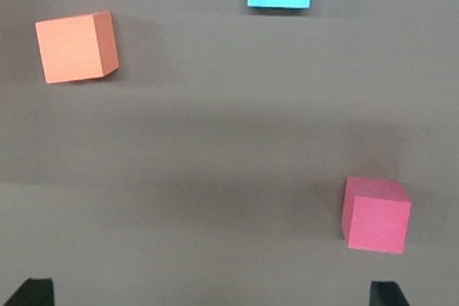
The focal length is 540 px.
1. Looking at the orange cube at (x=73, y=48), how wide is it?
75 millimetres.
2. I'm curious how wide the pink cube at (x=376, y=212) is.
65 millimetres.
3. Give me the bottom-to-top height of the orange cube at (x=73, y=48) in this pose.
57 millimetres.
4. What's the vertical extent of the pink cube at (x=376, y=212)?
55 millimetres.
